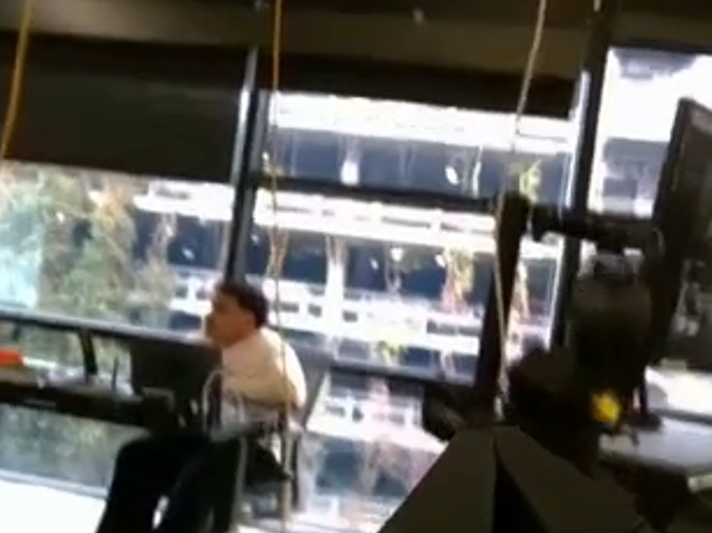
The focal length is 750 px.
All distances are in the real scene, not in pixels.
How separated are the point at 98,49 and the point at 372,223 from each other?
4.921ft

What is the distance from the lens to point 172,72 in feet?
11.632

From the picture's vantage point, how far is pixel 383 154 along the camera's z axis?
11.064 feet

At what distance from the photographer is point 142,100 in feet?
11.677

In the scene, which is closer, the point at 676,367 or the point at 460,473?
the point at 460,473

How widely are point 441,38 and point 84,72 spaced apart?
164.0 cm

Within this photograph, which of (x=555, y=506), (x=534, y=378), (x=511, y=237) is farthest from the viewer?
(x=511, y=237)

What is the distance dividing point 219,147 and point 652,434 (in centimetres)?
264.4

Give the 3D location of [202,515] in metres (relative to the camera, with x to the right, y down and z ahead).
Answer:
(-0.485, 0.798, 2.387)

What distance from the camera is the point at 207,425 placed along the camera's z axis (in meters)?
2.120

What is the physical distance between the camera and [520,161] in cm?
326.5

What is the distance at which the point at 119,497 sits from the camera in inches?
95.73

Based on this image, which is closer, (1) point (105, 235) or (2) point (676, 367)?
(2) point (676, 367)

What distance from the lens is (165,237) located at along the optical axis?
3.497m

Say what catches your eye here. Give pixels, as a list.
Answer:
- seated person [205, 448]

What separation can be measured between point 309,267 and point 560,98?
131.5cm

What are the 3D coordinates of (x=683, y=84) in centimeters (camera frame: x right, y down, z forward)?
(139.5, -77.4, 315.5)

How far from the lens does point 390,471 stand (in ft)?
10.550
